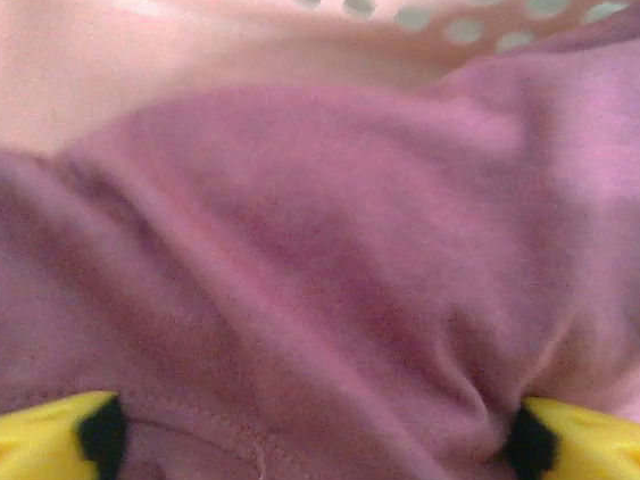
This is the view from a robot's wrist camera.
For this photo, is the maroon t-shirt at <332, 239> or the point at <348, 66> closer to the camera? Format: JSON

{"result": "maroon t-shirt at <332, 239>"}

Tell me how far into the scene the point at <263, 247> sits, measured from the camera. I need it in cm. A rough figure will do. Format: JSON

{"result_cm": 9}

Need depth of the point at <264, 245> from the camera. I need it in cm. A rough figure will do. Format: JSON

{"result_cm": 9}

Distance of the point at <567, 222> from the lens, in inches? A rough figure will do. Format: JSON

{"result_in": 3}

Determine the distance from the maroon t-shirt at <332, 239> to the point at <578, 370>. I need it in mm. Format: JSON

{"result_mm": 50}

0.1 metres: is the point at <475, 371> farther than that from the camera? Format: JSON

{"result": false}

